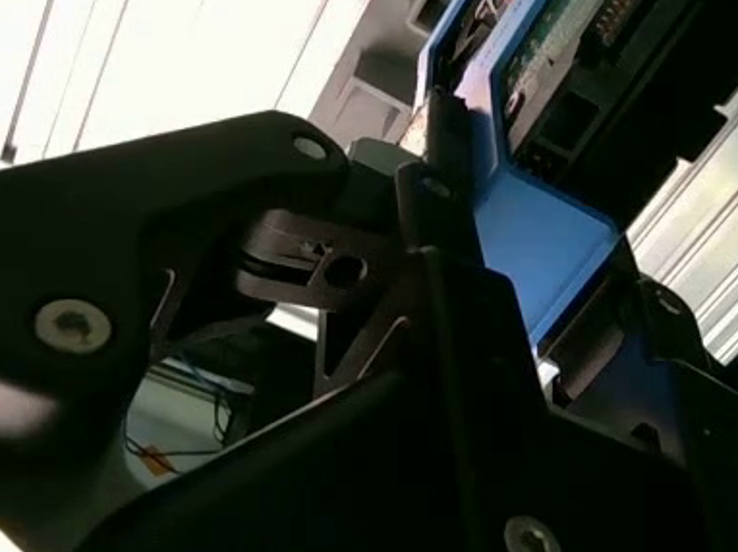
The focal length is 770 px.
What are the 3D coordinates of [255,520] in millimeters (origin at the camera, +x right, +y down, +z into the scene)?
(-9, 20, 65)

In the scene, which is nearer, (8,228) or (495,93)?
(8,228)

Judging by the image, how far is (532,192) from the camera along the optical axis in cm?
12.5

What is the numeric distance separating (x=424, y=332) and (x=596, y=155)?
0.06m

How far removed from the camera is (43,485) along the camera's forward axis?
7.1 centimetres

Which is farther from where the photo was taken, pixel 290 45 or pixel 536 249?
pixel 290 45

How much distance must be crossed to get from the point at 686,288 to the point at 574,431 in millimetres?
494

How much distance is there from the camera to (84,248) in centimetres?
8.0

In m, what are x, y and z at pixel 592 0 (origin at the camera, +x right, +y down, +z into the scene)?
(0.038, -0.047, 0.125)

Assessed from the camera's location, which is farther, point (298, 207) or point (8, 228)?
point (298, 207)

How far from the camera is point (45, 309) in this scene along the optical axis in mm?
73

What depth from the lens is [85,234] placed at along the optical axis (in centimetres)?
8.1

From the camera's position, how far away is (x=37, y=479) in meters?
0.07

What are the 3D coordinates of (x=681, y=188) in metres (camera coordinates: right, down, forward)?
(0.208, -0.059, 0.489)

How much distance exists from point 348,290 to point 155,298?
2.9 cm

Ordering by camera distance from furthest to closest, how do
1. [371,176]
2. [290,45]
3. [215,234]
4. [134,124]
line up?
[134,124] > [290,45] > [371,176] > [215,234]

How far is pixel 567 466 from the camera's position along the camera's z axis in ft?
0.26

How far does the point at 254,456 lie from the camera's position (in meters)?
0.07

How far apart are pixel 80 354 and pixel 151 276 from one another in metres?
0.02

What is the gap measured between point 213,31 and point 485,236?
0.38 m

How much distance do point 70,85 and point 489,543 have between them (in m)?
0.49

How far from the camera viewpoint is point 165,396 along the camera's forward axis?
1.59 meters

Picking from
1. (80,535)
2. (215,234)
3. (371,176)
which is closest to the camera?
(80,535)
